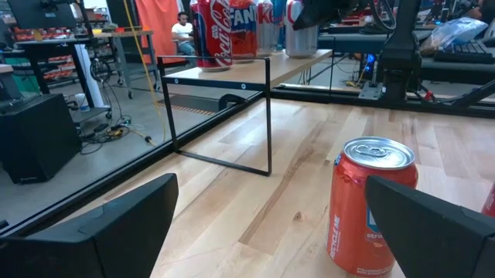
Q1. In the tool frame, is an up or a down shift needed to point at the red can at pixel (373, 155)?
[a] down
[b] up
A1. a

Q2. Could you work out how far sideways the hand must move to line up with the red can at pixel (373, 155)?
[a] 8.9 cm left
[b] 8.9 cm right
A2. b

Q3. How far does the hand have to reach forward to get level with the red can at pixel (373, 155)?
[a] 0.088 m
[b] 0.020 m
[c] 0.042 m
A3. a

